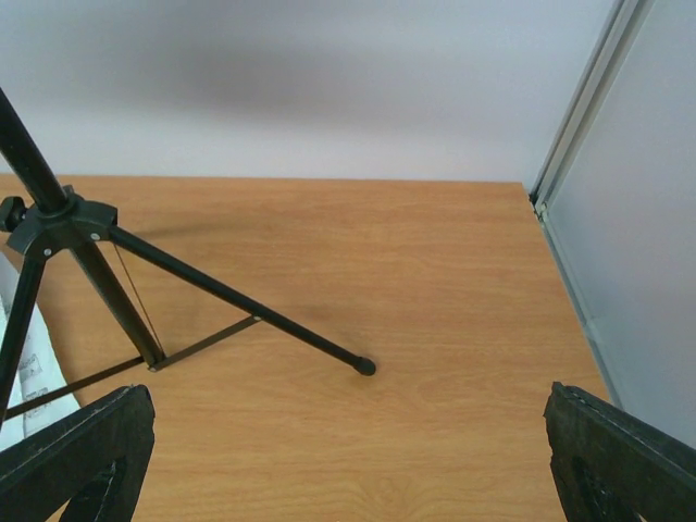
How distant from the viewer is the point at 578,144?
617mm

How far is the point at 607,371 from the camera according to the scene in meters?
0.50

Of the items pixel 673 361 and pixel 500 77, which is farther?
pixel 500 77

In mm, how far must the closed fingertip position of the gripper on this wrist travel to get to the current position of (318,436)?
372

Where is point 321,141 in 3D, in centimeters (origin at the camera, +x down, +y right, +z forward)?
(-17.9, -3.6, 66.0)

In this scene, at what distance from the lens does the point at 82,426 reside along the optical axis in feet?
0.24

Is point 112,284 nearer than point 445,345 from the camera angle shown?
Yes

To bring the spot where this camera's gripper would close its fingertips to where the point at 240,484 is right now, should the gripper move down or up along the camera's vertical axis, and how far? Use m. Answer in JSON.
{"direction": "down", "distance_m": 0.182}

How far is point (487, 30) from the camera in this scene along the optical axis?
536 millimetres

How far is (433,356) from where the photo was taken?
498 millimetres

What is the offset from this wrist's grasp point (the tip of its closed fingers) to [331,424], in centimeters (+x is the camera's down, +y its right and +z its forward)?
(13.9, -1.5, 34.8)

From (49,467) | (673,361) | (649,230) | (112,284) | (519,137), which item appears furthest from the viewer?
(519,137)

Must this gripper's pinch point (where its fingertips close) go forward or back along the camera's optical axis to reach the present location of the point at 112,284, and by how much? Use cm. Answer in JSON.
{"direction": "forward", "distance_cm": 26.3}

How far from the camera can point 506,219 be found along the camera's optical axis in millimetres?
653

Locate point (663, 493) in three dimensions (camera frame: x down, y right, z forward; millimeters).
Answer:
(33, 45, 60)

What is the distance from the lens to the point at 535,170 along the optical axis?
2.285ft

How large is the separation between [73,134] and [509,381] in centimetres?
71.0

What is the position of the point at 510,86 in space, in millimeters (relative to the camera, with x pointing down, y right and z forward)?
(-238, 230, 590)

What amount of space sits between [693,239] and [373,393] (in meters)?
0.36

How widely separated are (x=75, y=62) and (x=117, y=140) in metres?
0.12

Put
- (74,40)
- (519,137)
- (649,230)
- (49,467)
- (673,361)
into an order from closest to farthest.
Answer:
(49,467)
(673,361)
(649,230)
(74,40)
(519,137)

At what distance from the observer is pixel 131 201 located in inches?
26.18

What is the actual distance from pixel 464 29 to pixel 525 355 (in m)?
0.41

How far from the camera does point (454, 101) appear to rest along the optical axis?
60.9 centimetres

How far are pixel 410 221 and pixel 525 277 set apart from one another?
181mm

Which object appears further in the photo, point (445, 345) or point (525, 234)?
point (525, 234)

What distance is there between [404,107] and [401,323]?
311mm
